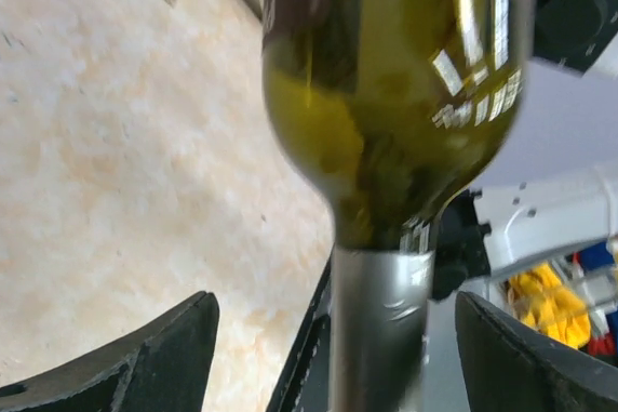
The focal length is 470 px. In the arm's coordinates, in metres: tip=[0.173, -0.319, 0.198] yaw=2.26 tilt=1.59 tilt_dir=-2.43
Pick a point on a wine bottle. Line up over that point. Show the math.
Wine bottle: at (395, 57)
Where the gripper would land: (335, 302)
Offset right in the image ≈ -0.041 m, ignoring height (the point only appears right of the landing spot because of the viewpoint)
Offset up in the image ≈ 0.017 m
Image right, in the arm's axes = (cos(yaw), sin(yaw)) = (cos(2.26), sin(2.26)) = (-0.636, 0.772)
Image up, in the arm's axes = (-sin(yaw), cos(yaw)) = (-0.772, -0.636)
Move = offset right · image right + offset up · image up = -0.041 · (-0.636, 0.772) + 0.017 · (-0.772, -0.636) = (0.013, -0.042) m
Target = tip + move = (0.173, -0.319) + (0.013, -0.042) = (0.186, -0.361) m
Distance to move = √(0.013² + (-0.042)²) = 0.044 m
Lined up to begin with (within 0.02 m)? 0.044 ≥ 0.02, so no
